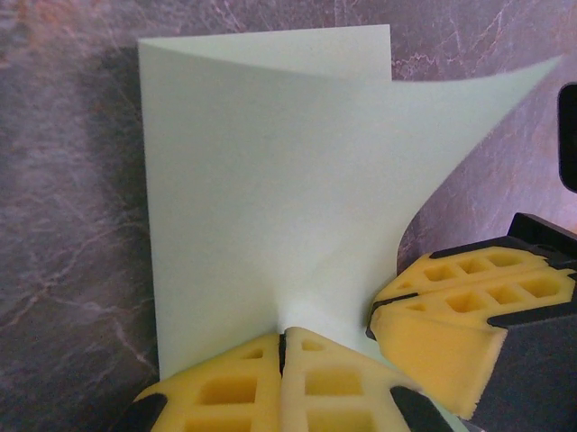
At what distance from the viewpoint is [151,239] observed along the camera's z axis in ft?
0.208

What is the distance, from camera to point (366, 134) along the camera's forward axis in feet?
0.345

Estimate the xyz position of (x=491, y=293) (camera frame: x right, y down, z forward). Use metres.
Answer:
(0.069, 0.026, 0.117)

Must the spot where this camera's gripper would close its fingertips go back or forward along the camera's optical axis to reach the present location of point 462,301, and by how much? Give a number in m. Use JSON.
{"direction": "forward", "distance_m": 0.025}

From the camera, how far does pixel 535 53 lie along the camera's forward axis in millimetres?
237

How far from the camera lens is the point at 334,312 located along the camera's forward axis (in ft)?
0.366

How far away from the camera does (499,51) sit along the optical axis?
183 millimetres

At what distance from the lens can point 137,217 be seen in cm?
6.1

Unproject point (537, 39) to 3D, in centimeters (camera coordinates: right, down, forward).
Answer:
(16.9, -11.8, 23.4)

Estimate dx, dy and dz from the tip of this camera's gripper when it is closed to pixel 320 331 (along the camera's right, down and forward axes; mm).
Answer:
(10, 0, 14)

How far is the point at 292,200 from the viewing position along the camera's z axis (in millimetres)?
87

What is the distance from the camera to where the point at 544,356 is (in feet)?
0.332

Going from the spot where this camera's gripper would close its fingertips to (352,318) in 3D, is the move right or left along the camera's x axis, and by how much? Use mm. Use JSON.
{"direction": "right", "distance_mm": 22}

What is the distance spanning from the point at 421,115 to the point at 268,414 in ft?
0.372

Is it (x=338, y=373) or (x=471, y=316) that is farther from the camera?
(x=471, y=316)

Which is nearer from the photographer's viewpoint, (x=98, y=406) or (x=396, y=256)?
(x=98, y=406)

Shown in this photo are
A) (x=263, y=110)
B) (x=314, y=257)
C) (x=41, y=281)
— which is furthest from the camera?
(x=314, y=257)

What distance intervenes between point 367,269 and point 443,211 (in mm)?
67

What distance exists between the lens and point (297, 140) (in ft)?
0.278

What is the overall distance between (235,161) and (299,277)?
0.125 ft

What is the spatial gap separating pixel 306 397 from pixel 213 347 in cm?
2.6

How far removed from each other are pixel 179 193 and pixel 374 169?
67mm

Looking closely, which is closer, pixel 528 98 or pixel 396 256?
pixel 396 256

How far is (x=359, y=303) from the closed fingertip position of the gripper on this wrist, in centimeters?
3.7

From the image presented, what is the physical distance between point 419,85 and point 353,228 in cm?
5.9

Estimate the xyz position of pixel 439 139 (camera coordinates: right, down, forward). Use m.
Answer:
(0.064, -0.032, 0.146)

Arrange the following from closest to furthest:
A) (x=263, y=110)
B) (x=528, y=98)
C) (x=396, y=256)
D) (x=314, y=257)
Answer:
(x=263, y=110), (x=314, y=257), (x=396, y=256), (x=528, y=98)
